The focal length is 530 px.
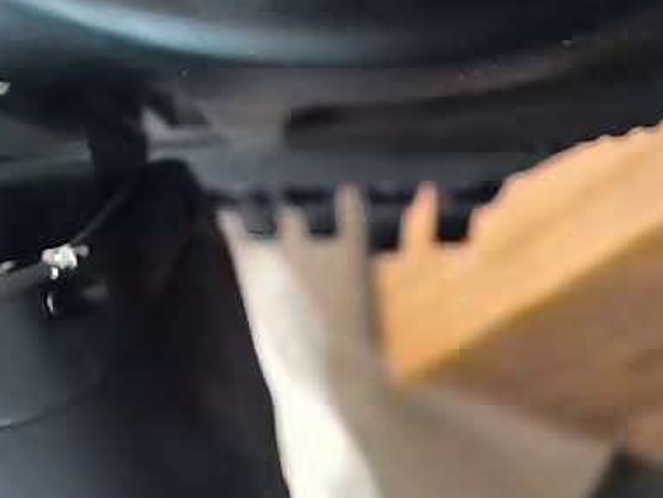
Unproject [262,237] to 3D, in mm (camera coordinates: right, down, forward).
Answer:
(-11, -2, 83)

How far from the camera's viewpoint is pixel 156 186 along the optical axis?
64 mm

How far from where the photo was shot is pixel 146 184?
0.063m

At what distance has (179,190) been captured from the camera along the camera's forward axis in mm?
67

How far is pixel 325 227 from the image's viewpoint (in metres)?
0.086

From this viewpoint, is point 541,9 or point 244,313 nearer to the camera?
point 541,9

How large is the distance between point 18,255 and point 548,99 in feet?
0.207

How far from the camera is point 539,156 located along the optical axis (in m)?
0.073

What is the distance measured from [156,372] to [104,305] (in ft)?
0.034

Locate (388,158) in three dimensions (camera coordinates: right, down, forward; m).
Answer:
(0.008, -0.012, 0.072)

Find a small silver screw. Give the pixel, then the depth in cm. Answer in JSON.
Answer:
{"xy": [57, 258], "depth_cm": 5.5}

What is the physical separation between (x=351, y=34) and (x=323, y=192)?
0.027m

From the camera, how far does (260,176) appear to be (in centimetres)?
7.5

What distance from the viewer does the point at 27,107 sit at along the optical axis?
58 mm

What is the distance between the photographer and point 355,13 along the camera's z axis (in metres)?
0.055

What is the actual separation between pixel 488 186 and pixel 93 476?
0.209 ft
